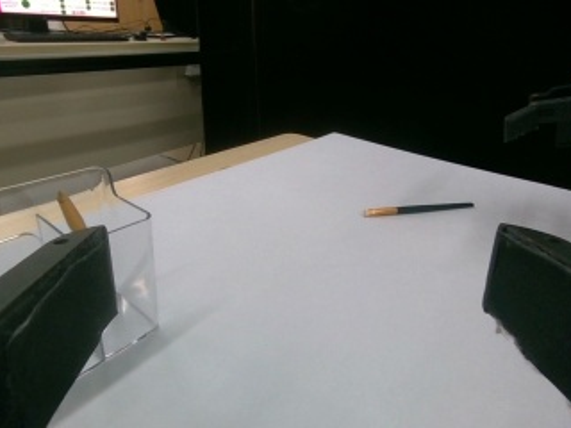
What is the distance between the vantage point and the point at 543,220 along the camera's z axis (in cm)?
46.4

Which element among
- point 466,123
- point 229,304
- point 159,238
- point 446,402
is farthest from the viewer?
point 466,123

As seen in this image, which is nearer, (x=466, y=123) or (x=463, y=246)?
(x=463, y=246)

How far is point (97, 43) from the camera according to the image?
1431mm

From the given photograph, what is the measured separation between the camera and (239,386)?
0.23 meters

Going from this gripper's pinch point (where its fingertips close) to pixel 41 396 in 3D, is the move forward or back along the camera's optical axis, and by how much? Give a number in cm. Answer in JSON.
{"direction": "back", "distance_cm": 5.3}

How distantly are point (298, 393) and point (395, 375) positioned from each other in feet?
0.21

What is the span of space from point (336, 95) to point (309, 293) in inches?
50.98

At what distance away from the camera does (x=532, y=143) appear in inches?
43.87

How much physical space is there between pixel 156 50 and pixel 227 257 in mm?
1430

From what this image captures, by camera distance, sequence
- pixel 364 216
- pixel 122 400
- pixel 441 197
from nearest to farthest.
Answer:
pixel 122 400
pixel 364 216
pixel 441 197

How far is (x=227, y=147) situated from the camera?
1.62 m

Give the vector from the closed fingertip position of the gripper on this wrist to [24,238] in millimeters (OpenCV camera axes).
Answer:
(-121, 4, 54)

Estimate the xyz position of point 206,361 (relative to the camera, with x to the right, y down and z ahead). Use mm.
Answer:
(-50, 93, 241)

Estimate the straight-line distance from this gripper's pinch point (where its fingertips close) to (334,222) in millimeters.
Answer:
313

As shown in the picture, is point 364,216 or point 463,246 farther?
point 364,216

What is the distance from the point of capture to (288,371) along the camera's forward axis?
0.788 ft

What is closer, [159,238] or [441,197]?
[159,238]

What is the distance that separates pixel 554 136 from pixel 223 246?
1087mm

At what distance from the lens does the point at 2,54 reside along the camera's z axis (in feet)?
3.68

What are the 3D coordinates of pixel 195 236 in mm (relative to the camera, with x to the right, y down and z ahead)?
(-88, 22, 373)

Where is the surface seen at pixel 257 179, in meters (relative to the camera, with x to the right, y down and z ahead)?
(-0.038, -0.046, 0.516)

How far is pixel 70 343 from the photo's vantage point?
0.07 m

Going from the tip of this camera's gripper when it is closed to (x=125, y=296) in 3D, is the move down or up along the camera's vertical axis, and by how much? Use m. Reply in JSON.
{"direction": "down", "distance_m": 0.042}

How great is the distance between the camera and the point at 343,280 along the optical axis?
0.33m

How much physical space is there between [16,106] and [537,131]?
1.62 metres

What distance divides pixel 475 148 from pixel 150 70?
1.31 meters
